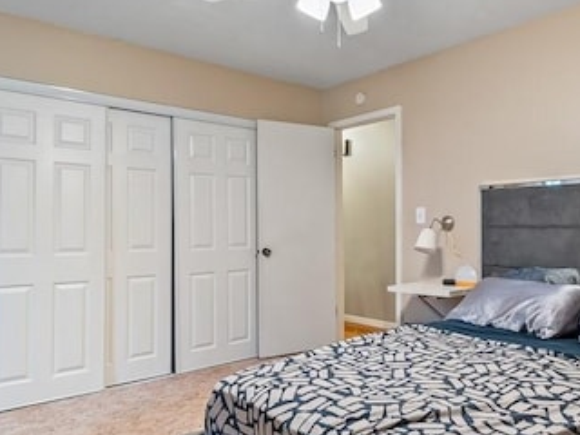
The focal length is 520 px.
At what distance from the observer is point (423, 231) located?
378 cm

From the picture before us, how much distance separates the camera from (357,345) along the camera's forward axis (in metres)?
2.35

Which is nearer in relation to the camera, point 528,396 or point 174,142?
point 528,396

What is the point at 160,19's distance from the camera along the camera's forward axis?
334 centimetres

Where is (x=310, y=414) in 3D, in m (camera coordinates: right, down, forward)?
(0.07, 0.59, 1.55)

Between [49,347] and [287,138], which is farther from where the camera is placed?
[287,138]

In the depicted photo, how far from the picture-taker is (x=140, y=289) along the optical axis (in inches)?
153

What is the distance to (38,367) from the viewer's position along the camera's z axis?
3.44 meters

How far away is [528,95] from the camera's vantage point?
3.23m

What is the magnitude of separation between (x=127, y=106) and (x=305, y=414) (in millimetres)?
2934

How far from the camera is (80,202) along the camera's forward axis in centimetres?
361

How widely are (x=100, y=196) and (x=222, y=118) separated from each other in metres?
1.16

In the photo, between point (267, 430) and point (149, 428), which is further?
point (149, 428)

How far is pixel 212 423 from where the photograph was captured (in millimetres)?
1938

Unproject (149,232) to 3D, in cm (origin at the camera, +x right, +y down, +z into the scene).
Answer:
(-102, 11, 393)

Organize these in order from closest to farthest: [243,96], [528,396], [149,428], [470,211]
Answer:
1. [528,396]
2. [149,428]
3. [470,211]
4. [243,96]

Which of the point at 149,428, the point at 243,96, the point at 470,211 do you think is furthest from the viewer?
the point at 243,96

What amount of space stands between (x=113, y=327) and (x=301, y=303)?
1589mm

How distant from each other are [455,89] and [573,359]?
7.35 ft

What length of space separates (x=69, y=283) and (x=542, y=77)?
3.35 m

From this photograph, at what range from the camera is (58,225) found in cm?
353

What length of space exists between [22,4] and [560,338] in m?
3.53

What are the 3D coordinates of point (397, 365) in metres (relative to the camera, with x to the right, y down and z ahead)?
(0.43, 0.58, 2.00)
